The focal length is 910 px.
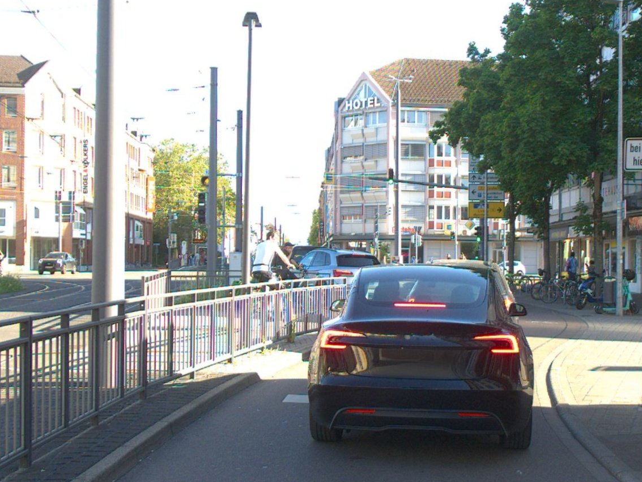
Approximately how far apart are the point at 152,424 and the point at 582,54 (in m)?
22.4

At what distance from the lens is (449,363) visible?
6.76m

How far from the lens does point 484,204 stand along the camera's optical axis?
160ft

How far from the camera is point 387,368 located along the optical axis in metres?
6.84

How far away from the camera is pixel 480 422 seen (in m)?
6.74

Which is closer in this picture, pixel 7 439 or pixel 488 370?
pixel 7 439

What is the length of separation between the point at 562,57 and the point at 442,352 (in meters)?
22.6

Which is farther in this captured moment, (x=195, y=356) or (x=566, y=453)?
(x=195, y=356)

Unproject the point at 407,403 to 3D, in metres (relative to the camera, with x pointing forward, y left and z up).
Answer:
(6.78, -0.65, -1.15)

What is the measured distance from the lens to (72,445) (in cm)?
679

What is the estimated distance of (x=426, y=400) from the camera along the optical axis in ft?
22.2

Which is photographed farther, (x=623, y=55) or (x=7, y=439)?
(x=623, y=55)

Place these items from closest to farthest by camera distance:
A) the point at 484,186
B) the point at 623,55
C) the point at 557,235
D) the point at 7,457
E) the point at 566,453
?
the point at 7,457 → the point at 566,453 → the point at 623,55 → the point at 557,235 → the point at 484,186

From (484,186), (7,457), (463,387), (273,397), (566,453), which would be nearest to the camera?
(7,457)

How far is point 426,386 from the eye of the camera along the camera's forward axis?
6.77 meters

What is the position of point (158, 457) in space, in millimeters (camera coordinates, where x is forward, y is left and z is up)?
(6909, 1219, -1547)

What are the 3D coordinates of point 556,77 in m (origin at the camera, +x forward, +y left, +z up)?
(29.09, -7.53, 4.99)

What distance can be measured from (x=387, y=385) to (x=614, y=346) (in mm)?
9918

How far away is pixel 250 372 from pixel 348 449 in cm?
412

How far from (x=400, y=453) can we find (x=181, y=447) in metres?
1.78

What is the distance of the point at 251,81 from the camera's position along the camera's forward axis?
42.6 feet

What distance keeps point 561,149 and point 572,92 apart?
155 inches

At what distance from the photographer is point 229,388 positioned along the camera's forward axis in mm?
9853
